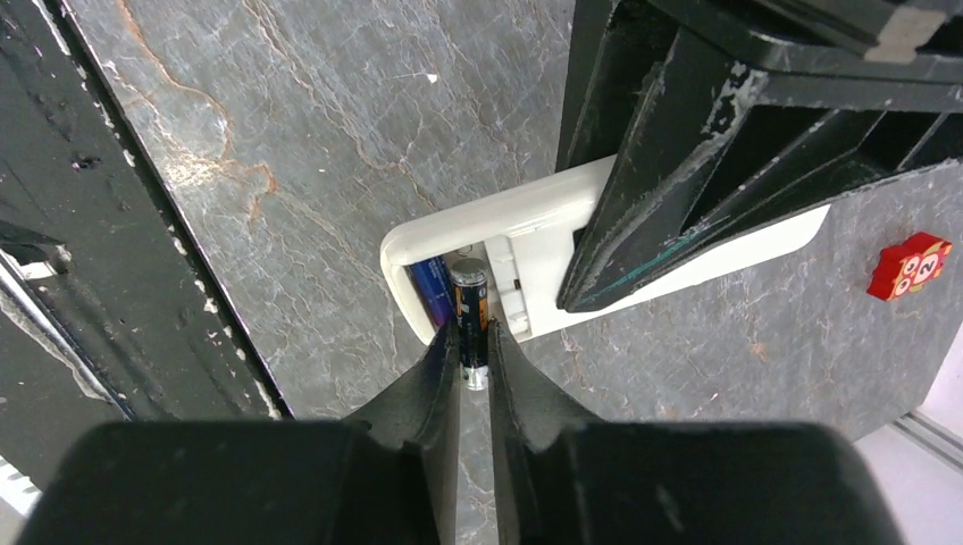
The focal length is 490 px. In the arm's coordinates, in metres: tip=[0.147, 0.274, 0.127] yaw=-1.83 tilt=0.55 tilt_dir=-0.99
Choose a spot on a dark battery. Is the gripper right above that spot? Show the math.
Dark battery: at (469, 278)
Where the gripper would land: (387, 207)
Offset right in the image ≈ -0.005 m (measured in the arm's xy plane; from this camera angle, the point appears right of the landing spot)
Offset up in the image ≈ 0.023 m (measured in the arm's xy plane; from this camera angle, the point appears below the landing spot)
Image right, in the arm's axes = (cos(yaw), sin(yaw)) = (cos(-1.83), sin(-1.83)) = (-0.256, -0.967)
Image up, in the arm's axes = (-sin(yaw), cos(yaw)) = (0.967, -0.256)
Move = offset right × image right + offset up × image up = -0.005 × (-0.256, -0.967) + 0.023 × (0.967, -0.256) = (0.024, -0.001) m
Target = tip + move = (0.147, 0.274) + (0.024, -0.001) = (0.171, 0.273) m
Distance to move = √(0.024² + (-0.001)²) = 0.024 m
Lined up (within 0.02 m)? 0.024 ≥ 0.02, so no
